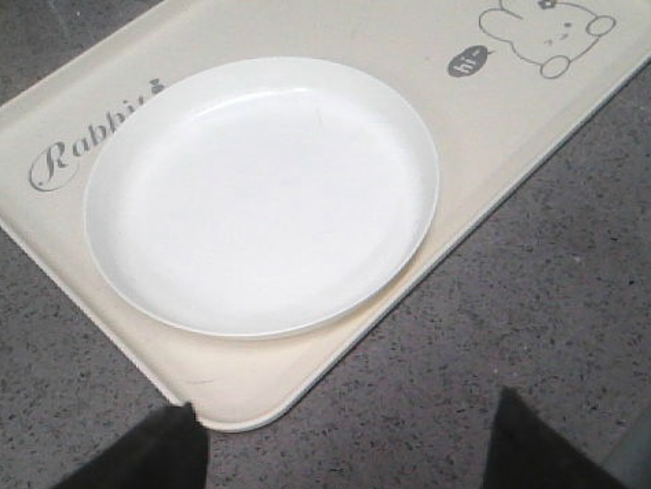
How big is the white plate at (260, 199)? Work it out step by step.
Real size ≈ 18.2 cm
Edge pixels: (86, 197), (436, 197)
Apparent size = 436 − 86 = 350 px
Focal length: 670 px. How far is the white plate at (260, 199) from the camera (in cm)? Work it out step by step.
Depth = focal length × real size / apparent size = 670 × 18.2 / 350 = 34.8 cm
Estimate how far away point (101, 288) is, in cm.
34.3
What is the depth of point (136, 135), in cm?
37.7
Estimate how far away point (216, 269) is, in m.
0.343
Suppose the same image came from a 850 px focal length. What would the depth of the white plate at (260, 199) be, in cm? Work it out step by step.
Depth = focal length × real size / apparent size = 850 × 18.2 / 350 = 44.2 cm
